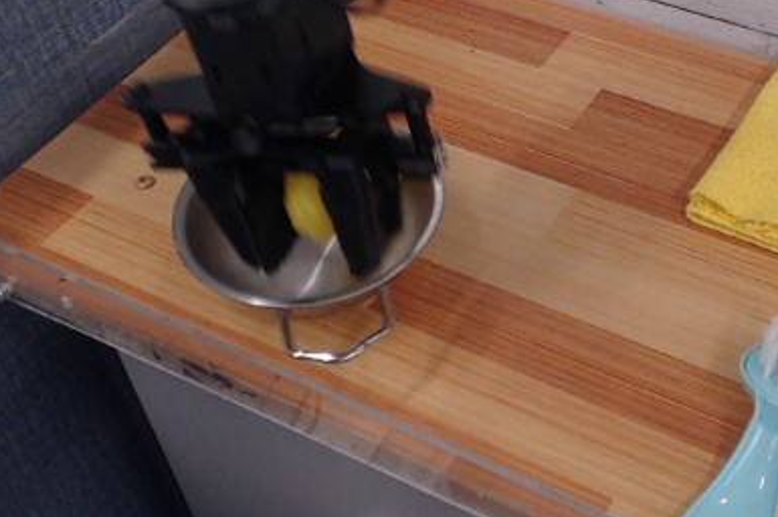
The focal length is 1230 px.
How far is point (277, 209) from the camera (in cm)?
42.0
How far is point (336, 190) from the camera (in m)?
0.380
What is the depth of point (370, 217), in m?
0.386
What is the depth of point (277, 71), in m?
0.360
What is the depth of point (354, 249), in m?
0.397
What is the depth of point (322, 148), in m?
0.385
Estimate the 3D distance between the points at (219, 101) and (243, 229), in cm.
4.9
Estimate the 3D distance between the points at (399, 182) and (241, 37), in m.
0.076
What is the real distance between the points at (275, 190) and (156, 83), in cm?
5.2
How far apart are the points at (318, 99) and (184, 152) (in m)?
0.051
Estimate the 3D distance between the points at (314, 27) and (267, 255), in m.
0.085
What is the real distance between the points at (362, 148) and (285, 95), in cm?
2.8
